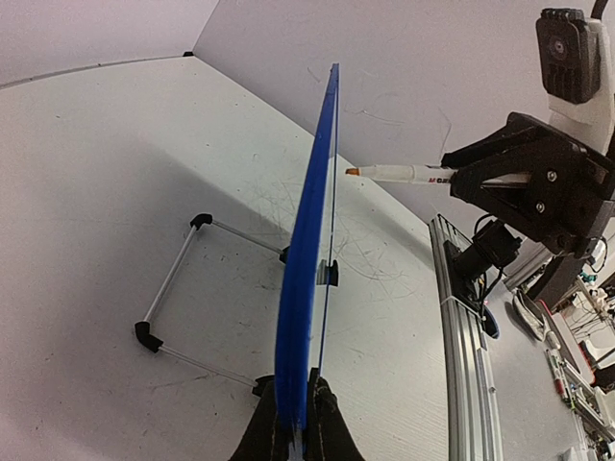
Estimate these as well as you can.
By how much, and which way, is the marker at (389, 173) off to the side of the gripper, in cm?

It's 4.6 centimetres to the right.

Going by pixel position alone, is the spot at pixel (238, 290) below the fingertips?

No.

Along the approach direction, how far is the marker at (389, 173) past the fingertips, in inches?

Around 3.8 inches to go.

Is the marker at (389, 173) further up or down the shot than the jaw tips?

In the shot, the marker at (389, 173) appears further up.

